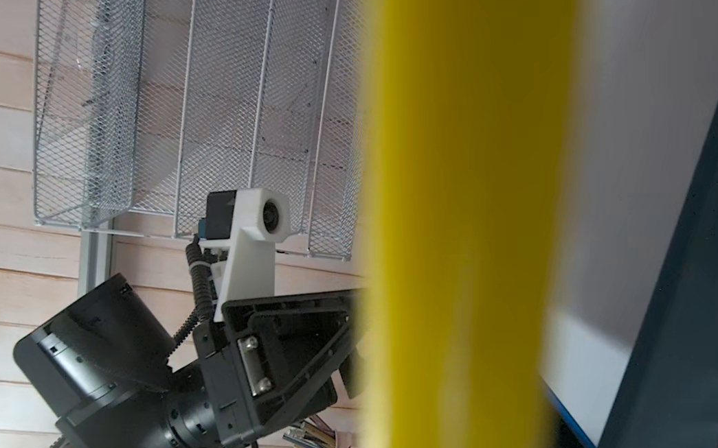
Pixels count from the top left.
Question: Are the camera and point [90, 425] more than 150 millimetres apart?
Answer: yes

Question: Tell me which of point [566, 197] and point [5, 79] sits nearer to the lens.
Answer: point [566, 197]

Question: Distance of point [40, 185] from the lens? In mm, please. Roughly is fine. Just the number.
Answer: 493

Question: Depth of point [56, 342] from the viewer? In mm, please. Roughly is fine. Just the number.
Answer: 273

Question: How much distance separates the camera from point [234, 208]? In mm, please. Roughly is fine. Just the number.
Answer: 282

Question: Work out how far point [39, 116] is from the camera's viewpoint. In mm, please. Roughly is fine. Just the number.
Answer: 479

